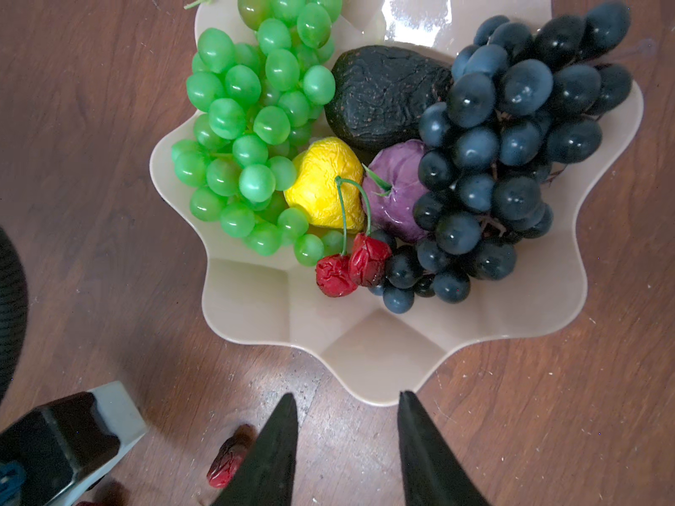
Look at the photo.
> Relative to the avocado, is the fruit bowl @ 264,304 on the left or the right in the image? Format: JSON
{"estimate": "left"}
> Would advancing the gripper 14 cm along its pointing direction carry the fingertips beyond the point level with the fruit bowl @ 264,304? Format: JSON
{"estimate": true}
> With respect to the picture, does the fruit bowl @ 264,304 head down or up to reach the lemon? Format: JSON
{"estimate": "up"}
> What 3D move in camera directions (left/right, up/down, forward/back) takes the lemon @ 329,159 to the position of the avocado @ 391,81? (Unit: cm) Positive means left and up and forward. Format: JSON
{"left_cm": -3.5, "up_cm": 3.8, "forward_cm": -0.8}
